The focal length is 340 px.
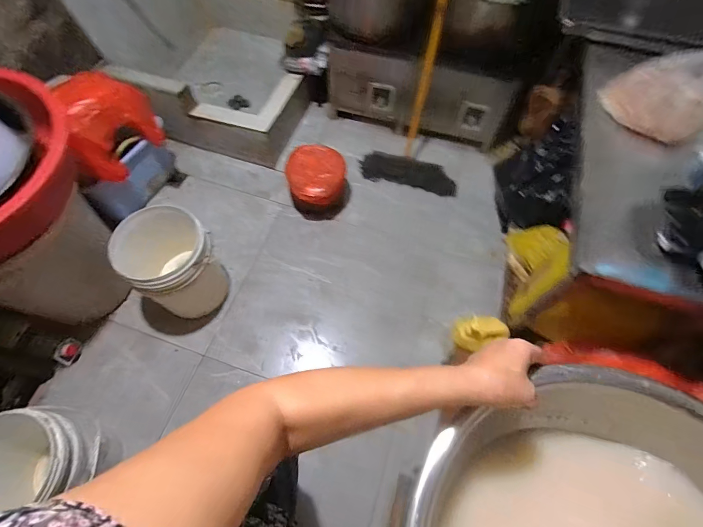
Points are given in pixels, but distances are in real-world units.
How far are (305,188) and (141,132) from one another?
0.876 meters

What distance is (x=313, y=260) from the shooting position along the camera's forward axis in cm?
169.7

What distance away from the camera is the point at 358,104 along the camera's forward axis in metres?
2.244

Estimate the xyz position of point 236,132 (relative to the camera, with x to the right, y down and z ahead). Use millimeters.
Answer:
(-678, -769, 2025)

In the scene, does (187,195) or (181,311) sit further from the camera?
(187,195)

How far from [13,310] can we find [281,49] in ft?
7.160

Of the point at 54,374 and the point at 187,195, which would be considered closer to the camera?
the point at 54,374

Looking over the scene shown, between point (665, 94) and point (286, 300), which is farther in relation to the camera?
point (286, 300)

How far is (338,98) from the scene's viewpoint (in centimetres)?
225.4

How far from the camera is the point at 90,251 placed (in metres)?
1.362

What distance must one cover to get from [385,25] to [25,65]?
187.4 centimetres

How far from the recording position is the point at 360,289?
5.471 feet

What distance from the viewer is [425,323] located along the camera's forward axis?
1620mm

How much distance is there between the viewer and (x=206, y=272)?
1595mm

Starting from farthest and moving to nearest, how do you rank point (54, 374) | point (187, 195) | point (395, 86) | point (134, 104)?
point (395, 86)
point (187, 195)
point (134, 104)
point (54, 374)

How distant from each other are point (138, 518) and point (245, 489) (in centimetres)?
7.8

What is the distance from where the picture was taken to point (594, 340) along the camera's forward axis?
0.976 m

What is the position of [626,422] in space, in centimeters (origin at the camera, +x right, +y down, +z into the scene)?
(37.4, 21.6, 46.9)

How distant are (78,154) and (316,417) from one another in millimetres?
1660

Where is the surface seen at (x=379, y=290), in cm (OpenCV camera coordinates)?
(13.8, 13.1, 168.0)

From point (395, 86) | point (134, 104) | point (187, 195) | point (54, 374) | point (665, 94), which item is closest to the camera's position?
point (665, 94)

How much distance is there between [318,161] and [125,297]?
1.115 meters

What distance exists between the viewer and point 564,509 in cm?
45.1
